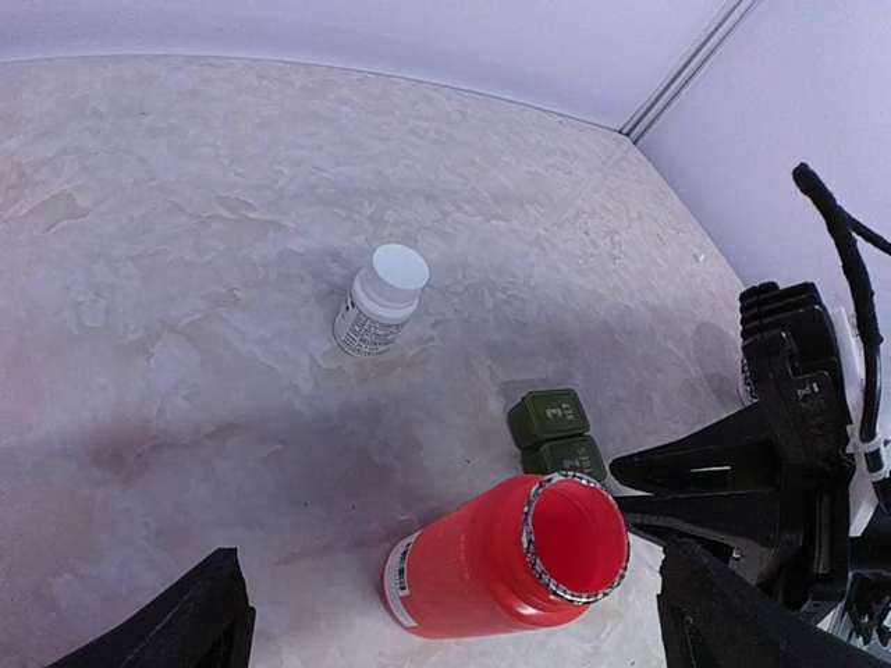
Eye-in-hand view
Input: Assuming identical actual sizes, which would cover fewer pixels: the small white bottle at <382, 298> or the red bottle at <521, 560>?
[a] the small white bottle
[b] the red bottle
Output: a
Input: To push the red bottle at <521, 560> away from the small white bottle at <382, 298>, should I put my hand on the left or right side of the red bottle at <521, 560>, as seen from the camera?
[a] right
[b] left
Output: b
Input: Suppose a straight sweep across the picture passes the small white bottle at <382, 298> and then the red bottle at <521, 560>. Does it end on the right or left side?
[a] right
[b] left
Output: a
